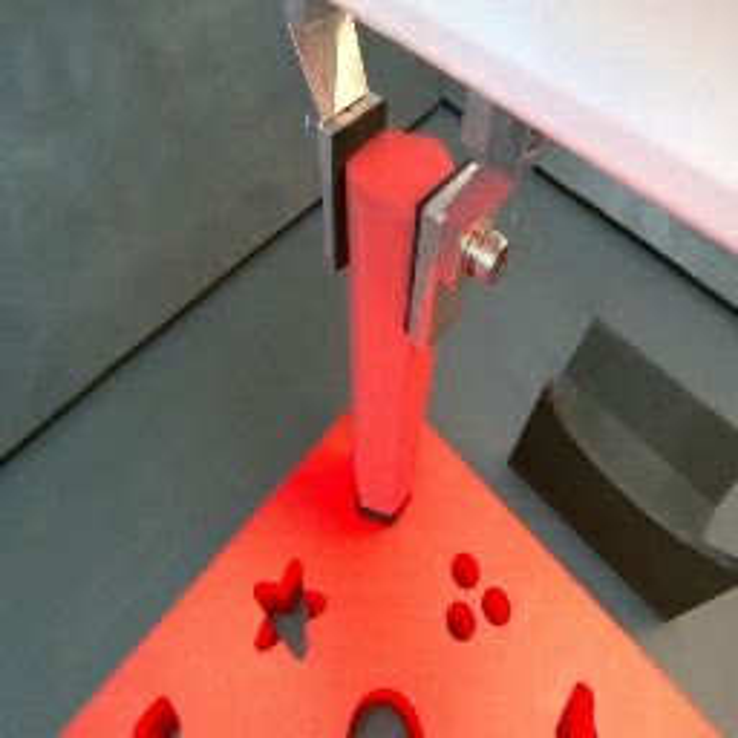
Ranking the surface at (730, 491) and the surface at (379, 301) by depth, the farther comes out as the surface at (730, 491).
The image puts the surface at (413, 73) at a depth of 46.7 centimetres.
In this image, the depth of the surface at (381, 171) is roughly 13.1 centimetres.
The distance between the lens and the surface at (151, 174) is 34.6 centimetres.
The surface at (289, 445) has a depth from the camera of 32.2 centimetres.
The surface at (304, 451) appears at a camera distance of 32.1 centimetres.
